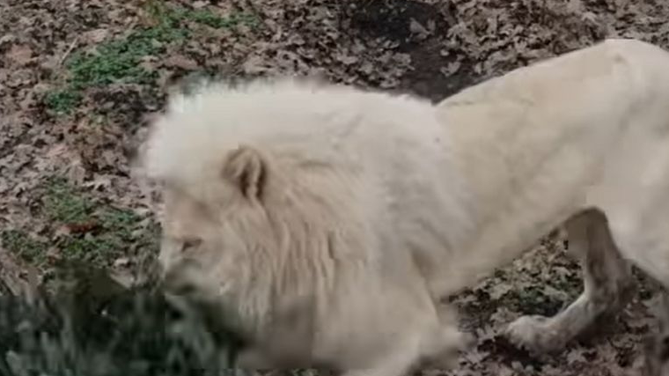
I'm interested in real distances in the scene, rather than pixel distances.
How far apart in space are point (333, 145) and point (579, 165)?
45.9 inches

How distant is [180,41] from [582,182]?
354 centimetres

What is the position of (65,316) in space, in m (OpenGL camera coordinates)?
(-0.80, -0.38, -4.00)

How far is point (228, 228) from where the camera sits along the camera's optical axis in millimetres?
4120

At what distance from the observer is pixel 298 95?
439 cm

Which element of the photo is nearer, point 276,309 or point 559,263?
point 276,309

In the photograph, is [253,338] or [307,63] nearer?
[253,338]

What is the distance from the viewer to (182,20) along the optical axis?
820 cm

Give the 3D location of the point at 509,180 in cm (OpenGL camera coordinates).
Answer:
(62, 3, -490)

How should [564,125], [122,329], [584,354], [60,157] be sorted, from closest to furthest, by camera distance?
[122,329]
[564,125]
[584,354]
[60,157]

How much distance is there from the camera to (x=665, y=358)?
225 inches

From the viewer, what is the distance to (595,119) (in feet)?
16.4

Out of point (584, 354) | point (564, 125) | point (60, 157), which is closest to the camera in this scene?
point (564, 125)

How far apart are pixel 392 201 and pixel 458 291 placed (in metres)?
0.78

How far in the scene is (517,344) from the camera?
5.94m

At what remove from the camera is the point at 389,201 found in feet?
14.6

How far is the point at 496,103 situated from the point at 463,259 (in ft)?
1.89

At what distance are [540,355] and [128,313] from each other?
8.03ft

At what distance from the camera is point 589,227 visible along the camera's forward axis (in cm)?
578

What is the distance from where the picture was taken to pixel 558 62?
5.16 meters

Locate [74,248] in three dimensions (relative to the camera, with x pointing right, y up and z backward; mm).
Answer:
(-1233, -287, -6394)

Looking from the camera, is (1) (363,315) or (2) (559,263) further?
(2) (559,263)

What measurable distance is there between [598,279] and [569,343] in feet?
1.01
